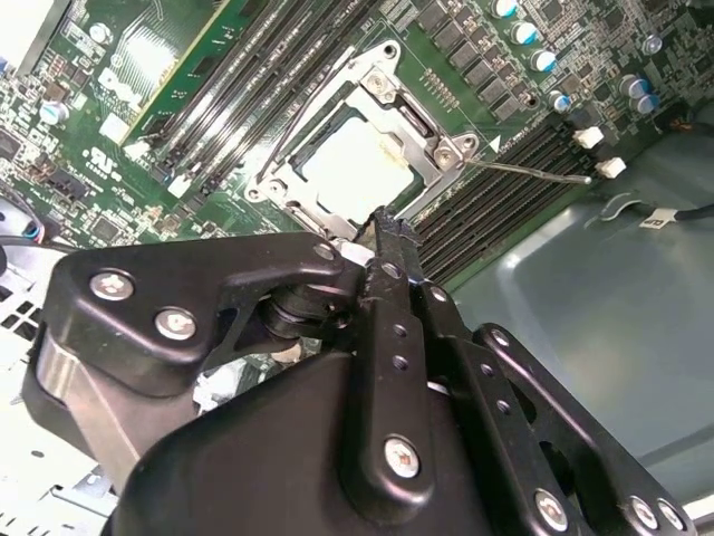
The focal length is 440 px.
1. If I'm looking through this camera, how far away is the spot at pixel (90, 307)?
(1) 12 cm
(2) 6 cm
2
2. What's the depth of the spot at pixel (563, 316) in this frame?
(1) 10 cm
(2) 75 cm
(3) 38 cm
(4) 19 cm
4
3. How much farther into the scene does the spot at pixel (76, 35) lie than the spot at pixel (171, 398)?
(1) 12 cm
(2) 6 cm
1
4. distance camera the spot at pixel (331, 260)
(1) 18 cm
(2) 11 cm
2
5. How far is the spot at pixel (403, 365) from where the picture was taken?
(1) 8 cm
(2) 5 cm
(3) 3 cm
1
6. Determine whether the spot at pixel (478, 351) is positioned at a distance of less than 20 cm from the camera.
(1) Yes
(2) No
1
